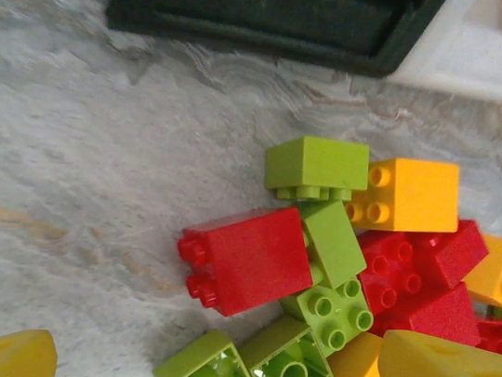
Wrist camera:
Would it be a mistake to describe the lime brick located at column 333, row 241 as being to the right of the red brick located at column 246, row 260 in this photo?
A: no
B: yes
A: no

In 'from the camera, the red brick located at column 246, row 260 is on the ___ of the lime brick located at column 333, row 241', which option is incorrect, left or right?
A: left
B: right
B: right

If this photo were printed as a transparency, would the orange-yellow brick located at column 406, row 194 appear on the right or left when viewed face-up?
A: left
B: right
B: right

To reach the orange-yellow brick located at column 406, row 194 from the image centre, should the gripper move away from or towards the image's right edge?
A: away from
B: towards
B: towards

